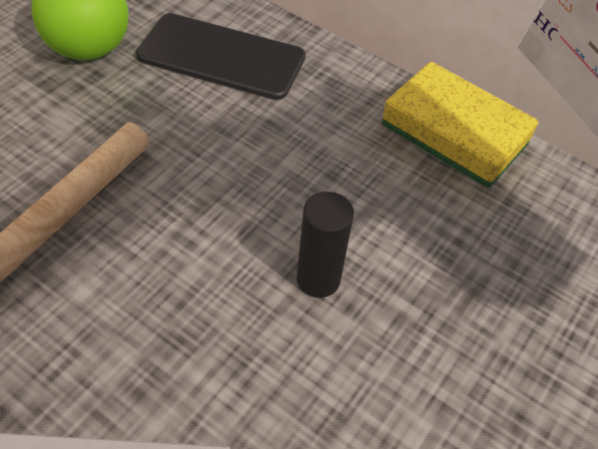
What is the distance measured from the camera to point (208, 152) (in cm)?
56.4

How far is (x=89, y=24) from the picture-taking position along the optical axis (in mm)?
571

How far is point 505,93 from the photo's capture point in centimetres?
79.0

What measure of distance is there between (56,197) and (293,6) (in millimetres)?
512

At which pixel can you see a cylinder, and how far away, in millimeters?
(324,243), 435 millimeters

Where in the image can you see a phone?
[222,55]

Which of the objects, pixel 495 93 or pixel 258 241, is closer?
pixel 258 241

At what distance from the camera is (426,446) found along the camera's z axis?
16.94 inches

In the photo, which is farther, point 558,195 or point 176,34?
point 176,34

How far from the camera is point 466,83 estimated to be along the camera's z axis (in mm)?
591

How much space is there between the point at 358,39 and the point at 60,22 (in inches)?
16.17

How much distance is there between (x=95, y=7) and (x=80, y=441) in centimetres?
36.0

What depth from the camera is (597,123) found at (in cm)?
38.3

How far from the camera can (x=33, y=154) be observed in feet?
1.811

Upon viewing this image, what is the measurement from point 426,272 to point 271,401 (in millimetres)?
149

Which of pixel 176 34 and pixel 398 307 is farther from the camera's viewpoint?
pixel 176 34

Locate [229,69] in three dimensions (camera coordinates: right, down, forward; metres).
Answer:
(-0.061, -0.135, 0.612)

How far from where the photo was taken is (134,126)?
541 millimetres

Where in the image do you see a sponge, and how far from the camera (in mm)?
(459, 123), 561 mm

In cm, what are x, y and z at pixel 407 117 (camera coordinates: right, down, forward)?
(8.8, -8.6, 56.8)
